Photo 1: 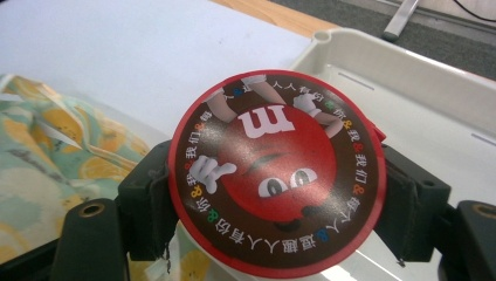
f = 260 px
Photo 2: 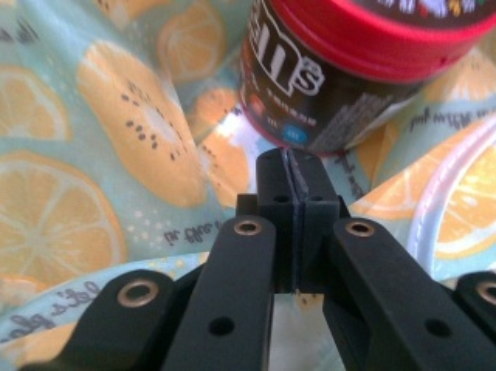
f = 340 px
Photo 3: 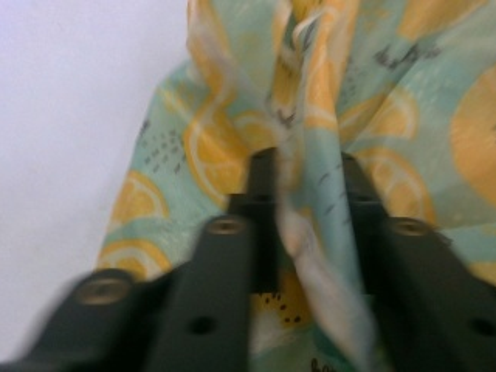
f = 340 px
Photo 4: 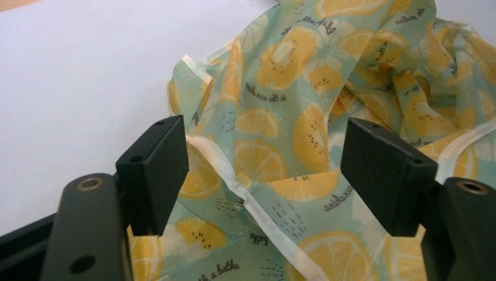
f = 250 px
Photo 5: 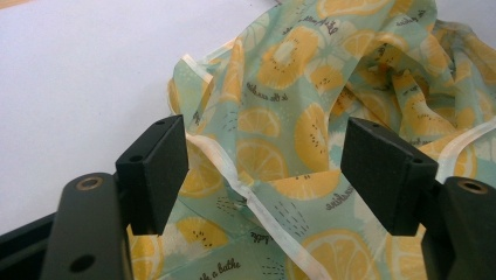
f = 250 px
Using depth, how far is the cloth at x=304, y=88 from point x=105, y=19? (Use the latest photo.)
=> 24.1 centimetres
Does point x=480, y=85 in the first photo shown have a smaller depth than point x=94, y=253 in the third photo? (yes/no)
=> no
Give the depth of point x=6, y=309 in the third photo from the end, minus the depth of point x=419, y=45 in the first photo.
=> -106.2 centimetres
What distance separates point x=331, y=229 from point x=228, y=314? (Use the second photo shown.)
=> 3.5 centimetres
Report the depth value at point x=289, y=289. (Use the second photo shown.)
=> 8.9 centimetres
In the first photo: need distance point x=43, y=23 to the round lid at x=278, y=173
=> 37.1 centimetres
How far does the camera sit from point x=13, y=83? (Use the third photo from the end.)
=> 14.6 centimetres
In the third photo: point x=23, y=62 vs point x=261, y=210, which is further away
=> point x=23, y=62
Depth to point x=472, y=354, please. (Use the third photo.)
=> 4.2 centimetres
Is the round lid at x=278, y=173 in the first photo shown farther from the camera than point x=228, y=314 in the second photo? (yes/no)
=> yes
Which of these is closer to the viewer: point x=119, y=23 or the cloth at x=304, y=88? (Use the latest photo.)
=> the cloth at x=304, y=88
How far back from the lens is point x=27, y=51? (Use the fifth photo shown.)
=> 23.8 centimetres
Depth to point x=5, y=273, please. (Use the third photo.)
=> 12.1 centimetres
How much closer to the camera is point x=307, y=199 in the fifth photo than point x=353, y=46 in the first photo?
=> 10.5 centimetres
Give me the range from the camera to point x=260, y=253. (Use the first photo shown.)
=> 6.6 centimetres
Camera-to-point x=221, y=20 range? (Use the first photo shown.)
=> 29.2 centimetres
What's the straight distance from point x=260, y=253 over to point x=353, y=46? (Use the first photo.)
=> 21.3 centimetres
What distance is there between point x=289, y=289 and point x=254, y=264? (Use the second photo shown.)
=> 3.0 centimetres
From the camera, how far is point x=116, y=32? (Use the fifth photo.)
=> 26.3 centimetres
